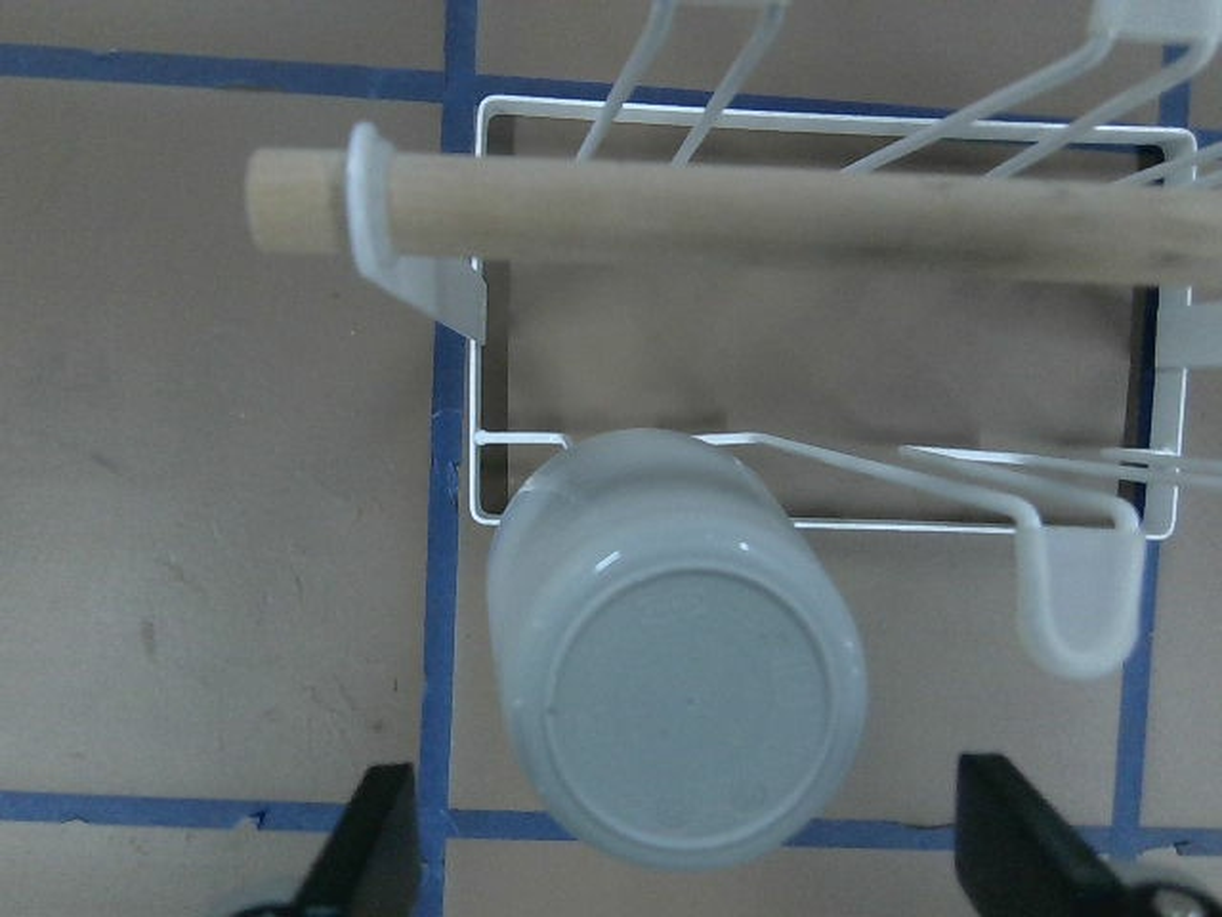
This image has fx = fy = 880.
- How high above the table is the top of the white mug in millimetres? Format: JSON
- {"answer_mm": 158}
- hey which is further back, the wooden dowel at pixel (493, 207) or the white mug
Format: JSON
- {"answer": "white mug"}
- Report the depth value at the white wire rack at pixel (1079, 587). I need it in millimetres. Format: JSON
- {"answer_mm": 140}
